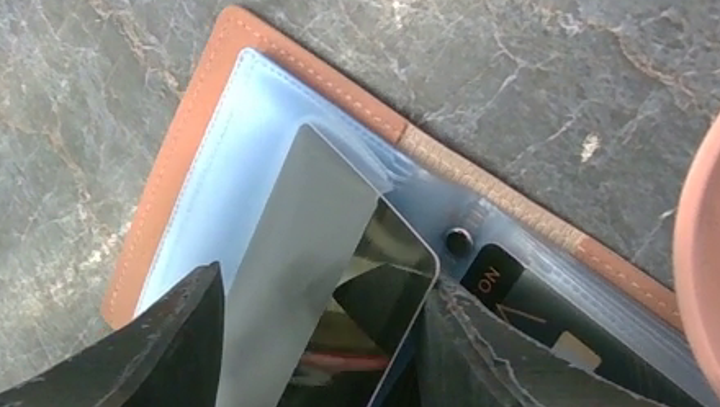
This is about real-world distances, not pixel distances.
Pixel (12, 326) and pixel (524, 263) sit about 17.8 cm from each other.
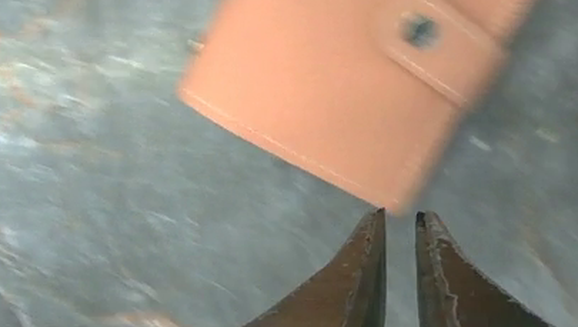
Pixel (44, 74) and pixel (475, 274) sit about 15.9 cm from each other.
